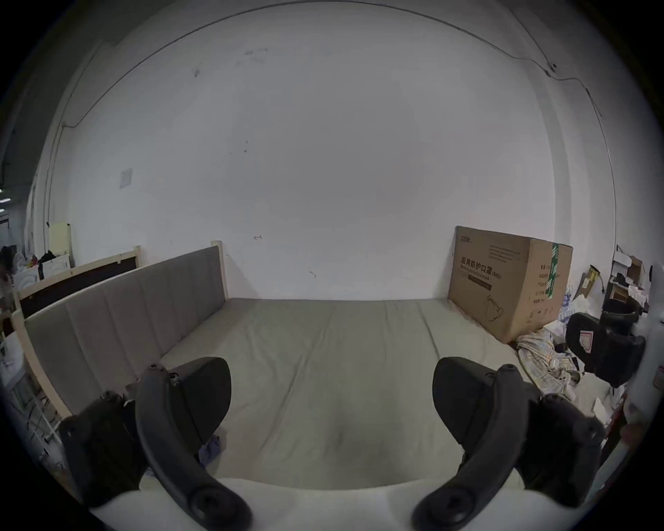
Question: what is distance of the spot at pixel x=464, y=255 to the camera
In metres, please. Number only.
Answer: 1.035

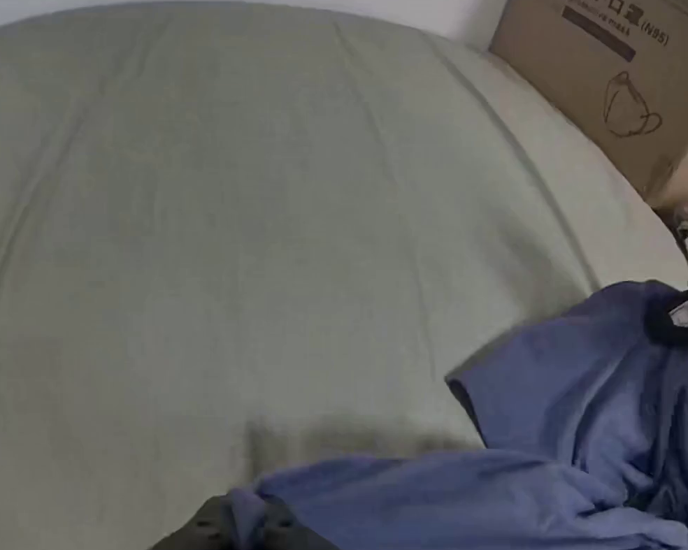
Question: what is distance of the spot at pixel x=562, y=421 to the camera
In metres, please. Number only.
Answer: 0.223

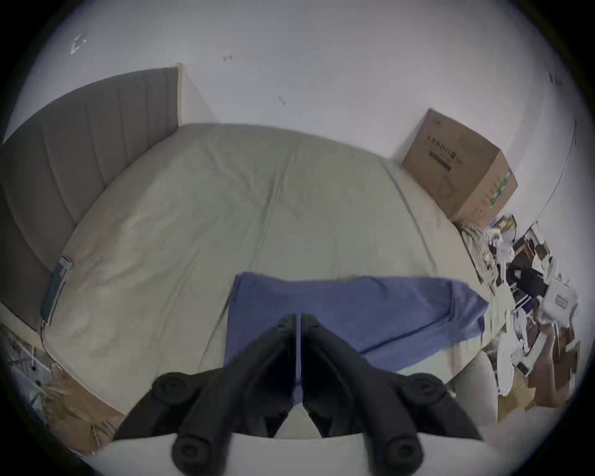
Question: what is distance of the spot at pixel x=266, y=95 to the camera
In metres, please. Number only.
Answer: 0.729

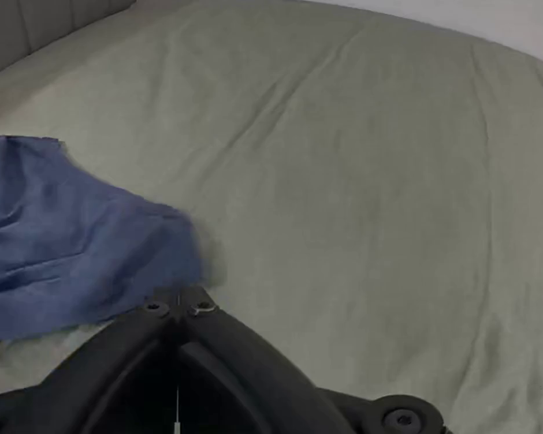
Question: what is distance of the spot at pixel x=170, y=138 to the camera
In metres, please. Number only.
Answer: 0.337

